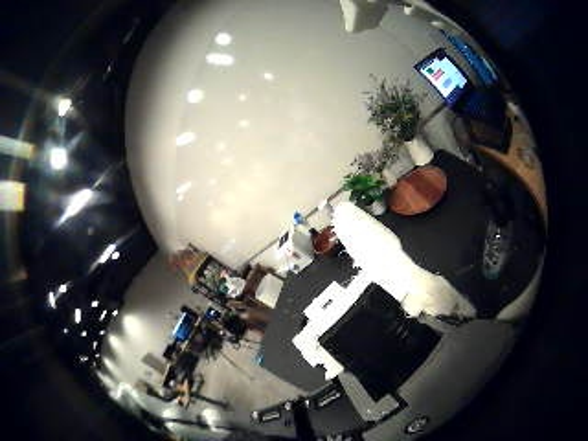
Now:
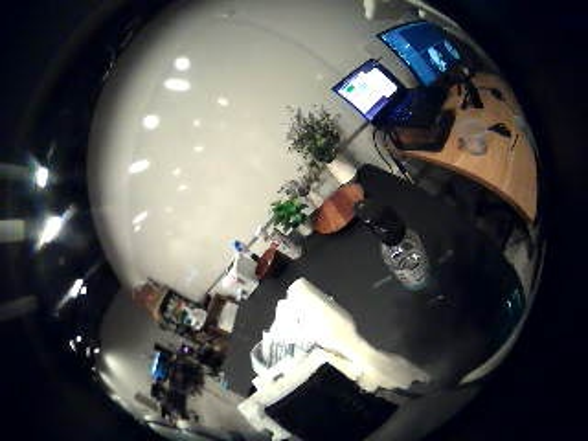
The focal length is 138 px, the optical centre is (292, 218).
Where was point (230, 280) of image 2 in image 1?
[284, 252]
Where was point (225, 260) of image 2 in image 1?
[276, 231]
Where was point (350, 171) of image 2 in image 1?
[428, 153]
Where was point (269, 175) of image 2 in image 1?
[339, 145]
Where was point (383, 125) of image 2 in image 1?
[461, 113]
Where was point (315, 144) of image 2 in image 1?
[399, 117]
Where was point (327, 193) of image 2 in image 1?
[401, 173]
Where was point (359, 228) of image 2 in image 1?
[441, 214]
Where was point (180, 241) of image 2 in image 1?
[230, 209]
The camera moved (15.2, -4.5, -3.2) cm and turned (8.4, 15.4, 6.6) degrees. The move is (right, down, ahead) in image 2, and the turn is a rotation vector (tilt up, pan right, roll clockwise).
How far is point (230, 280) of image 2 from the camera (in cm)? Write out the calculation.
Match in image 1: (284, 252)
Lens distortion: too large to triangulate
Estimated depth ≈ 74.6 cm
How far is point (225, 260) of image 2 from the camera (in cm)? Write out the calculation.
Match in image 1: (276, 231)
Lens distortion: too large to triangulate
Estimated depth ≈ 112.6 cm
